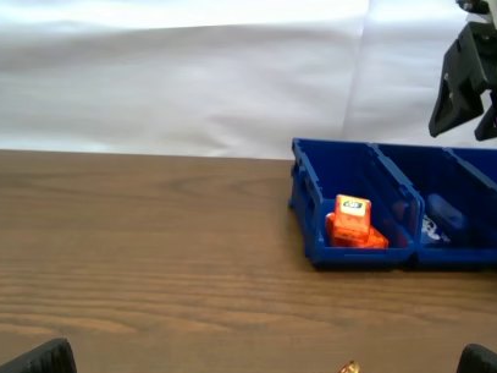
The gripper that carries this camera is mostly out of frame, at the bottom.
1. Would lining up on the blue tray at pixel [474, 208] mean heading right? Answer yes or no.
Yes.
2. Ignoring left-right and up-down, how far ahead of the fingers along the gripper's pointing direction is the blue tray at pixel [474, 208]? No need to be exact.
0.34 m.
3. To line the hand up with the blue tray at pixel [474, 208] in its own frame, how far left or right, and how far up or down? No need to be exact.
Right by 0.22 m, then down by 0.11 m.
